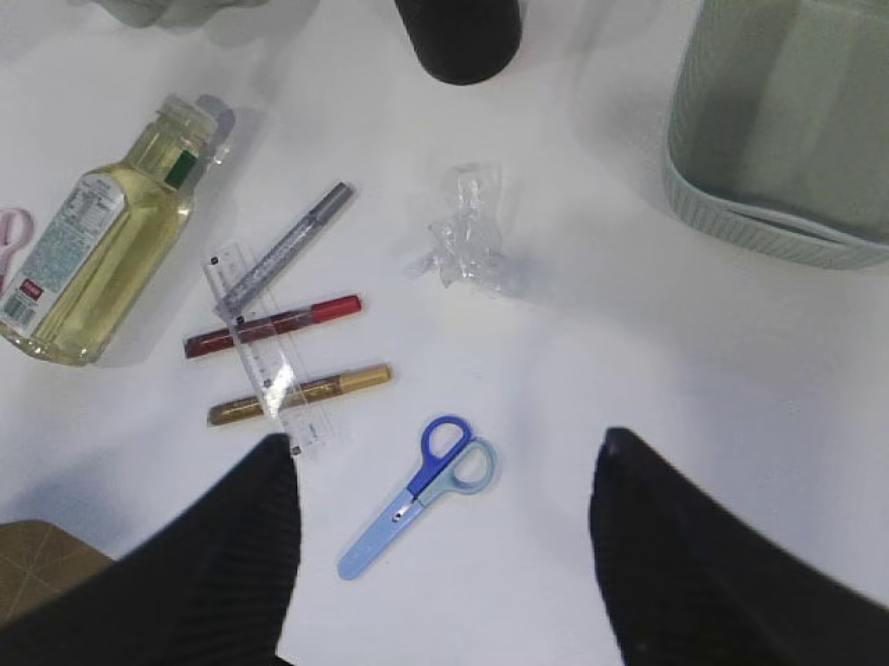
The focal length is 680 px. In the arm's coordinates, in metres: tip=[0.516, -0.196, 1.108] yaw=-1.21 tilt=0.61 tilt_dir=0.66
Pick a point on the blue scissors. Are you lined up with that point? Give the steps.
Blue scissors: pixel (436, 479)
Going straight down, the gripper lands at: (532, 421)
Gap right in the image ≈ -0.061 m
Gap up in the image ≈ -0.036 m
Image right, in the arm's axes = (cos(yaw), sin(yaw)) = (cos(-1.21), sin(-1.21)) = (0.353, -0.936)
Image up, in the arm's axes = (-sin(yaw), cos(yaw)) = (0.936, 0.353)
Move = gap right × image right + gap up × image up = -0.061 × (0.353, -0.936) + (-0.036) × (0.936, 0.353) = (-0.055, 0.044) m
Goal = tip + move = (0.516, -0.196) + (-0.055, 0.044) = (0.461, -0.152) m
Length of the move = √((-0.055)² + 0.044²) = 0.070 m
Lined up (within 0.02 m)? 0.070 ≥ 0.02, so no
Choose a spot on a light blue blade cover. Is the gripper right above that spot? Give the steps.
Light blue blade cover: pixel (384, 530)
Going straight down, the gripper lands at: (532, 421)
Gap right in the image ≈ -0.095 m
Gap up in the image ≈ -0.068 m
Image right, in the arm's axes = (cos(yaw), sin(yaw)) = (cos(-1.21), sin(-1.21)) = (0.353, -0.936)
Image up, in the arm's axes = (-sin(yaw), cos(yaw)) = (0.936, 0.353)
Move = gap right × image right + gap up × image up = -0.095 × (0.353, -0.936) + (-0.068) × (0.936, 0.353) = (-0.097, 0.065) m
Goal = tip + move = (0.516, -0.196) + (-0.097, 0.065) = (0.419, -0.131) m
Length of the move = √((-0.097)² + 0.065²) = 0.117 m
Lined up (within 0.02 m)? 0.117 ≥ 0.02, so no
